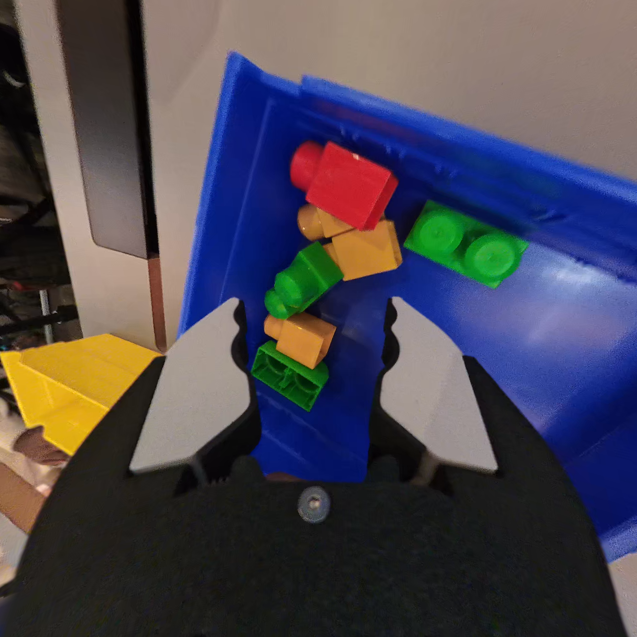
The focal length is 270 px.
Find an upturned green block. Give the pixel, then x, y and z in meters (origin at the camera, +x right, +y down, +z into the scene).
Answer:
(289, 375), at (-0.025, 0.051, 0.236)

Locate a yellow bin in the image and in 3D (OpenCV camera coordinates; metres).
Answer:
[69,382], at (-0.242, 0.062, 0.259)

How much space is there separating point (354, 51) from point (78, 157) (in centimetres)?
32.1

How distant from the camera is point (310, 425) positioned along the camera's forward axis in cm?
22.2

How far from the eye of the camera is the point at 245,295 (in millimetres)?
202

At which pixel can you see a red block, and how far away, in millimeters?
(348, 184), 139 millimeters

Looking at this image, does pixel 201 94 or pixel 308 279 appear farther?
pixel 201 94

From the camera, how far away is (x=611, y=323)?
0.545 ft

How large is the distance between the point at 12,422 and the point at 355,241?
108.1 centimetres

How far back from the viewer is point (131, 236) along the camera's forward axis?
30.7cm

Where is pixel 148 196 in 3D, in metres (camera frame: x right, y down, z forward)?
(-0.185, -0.132, 0.291)

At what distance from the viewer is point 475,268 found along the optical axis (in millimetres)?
151

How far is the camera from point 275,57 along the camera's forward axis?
0.195 metres

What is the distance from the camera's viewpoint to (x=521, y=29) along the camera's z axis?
0.475ft

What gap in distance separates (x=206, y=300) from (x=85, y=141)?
28.4 cm

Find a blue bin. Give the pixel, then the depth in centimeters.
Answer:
[517,344], 18.9 centimeters

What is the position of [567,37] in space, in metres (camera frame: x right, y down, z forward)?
(0.130, -0.146, 0.139)

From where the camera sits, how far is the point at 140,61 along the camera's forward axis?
24.8 centimetres

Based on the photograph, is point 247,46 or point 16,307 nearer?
point 247,46

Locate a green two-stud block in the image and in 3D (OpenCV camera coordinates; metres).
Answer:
[465, 243], at (0.090, -0.046, 0.163)

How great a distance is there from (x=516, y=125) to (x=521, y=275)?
0.089 metres

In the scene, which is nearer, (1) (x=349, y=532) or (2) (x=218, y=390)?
(1) (x=349, y=532)
